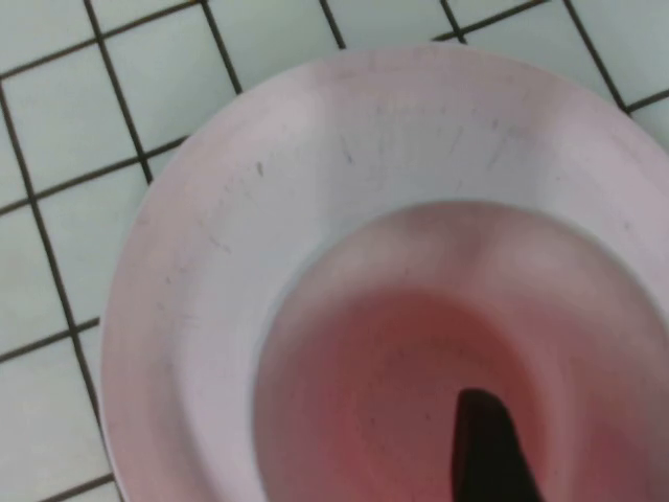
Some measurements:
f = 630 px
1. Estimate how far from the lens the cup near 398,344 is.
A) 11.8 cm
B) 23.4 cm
B
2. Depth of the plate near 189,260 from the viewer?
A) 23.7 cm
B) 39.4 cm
A
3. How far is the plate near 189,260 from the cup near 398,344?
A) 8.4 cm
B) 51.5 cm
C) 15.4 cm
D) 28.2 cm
A
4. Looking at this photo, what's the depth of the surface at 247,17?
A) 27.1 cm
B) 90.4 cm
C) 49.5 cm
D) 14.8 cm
A
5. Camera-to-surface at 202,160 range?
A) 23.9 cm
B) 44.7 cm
A
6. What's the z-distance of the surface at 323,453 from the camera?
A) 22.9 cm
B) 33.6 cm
A
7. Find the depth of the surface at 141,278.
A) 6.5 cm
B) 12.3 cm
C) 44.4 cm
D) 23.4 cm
D
